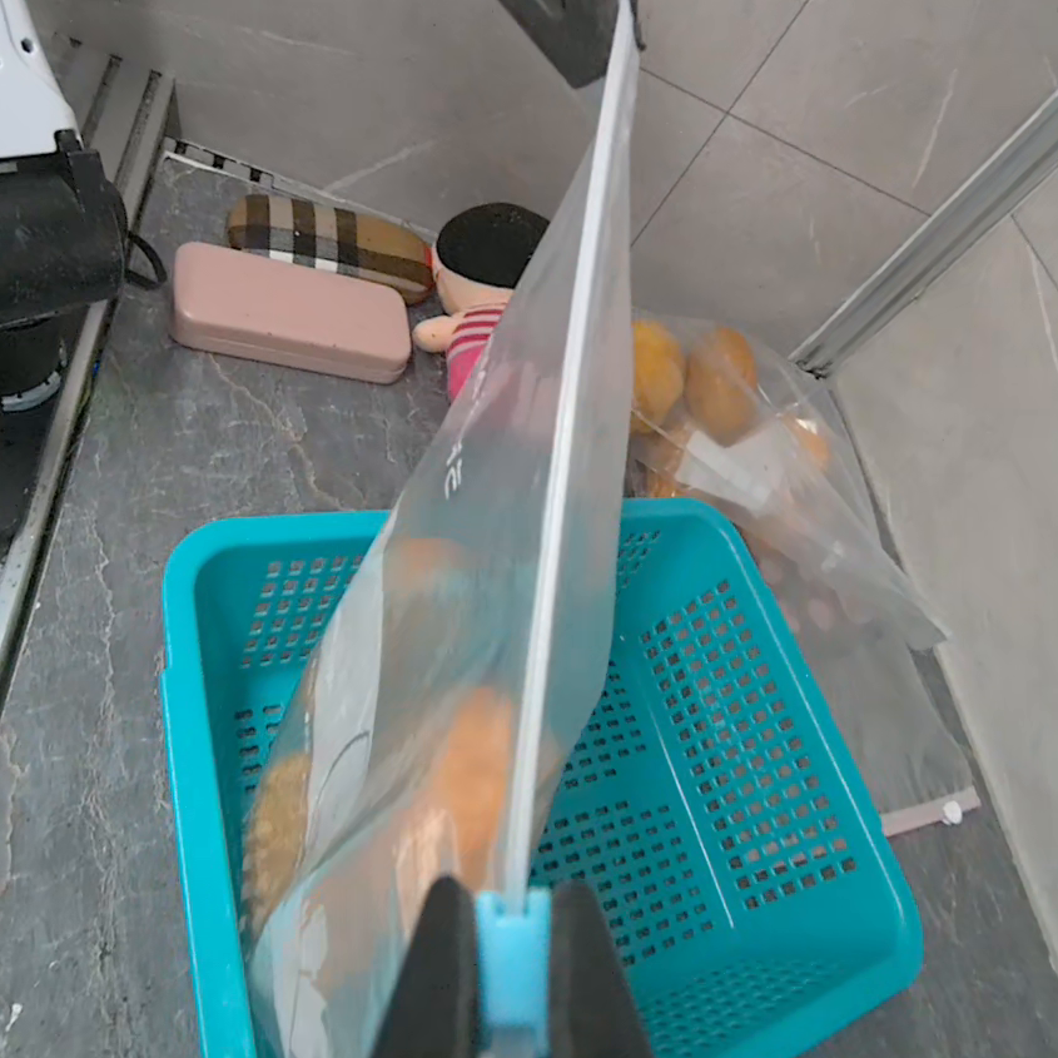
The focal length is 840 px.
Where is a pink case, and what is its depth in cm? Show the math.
Pixel: (249, 304)
Edge pixels: (171, 290), (410, 335)
Size in the image = √((410 - 171)² + (335 - 290)²) = 243 px
Physical size ≈ 15.9 cm
Depth = focal length · physical size / size in the image = 840 · 15.9 / 243 = 55.0 cm
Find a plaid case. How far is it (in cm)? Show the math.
Pixel: (299, 232)
Edge pixels: (232, 210), (433, 273)
Size in the image = √((433 - 232)² + (273 - 210)²) = 211 px
Physical size ≈ 15.1 cm
Depth = focal length · physical size / size in the image = 840 · 15.1 / 211 = 60.1 cm
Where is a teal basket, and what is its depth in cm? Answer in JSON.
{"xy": [716, 821], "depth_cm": 51.4}
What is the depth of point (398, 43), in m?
0.682
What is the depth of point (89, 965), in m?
0.352
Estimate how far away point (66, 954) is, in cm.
35.0
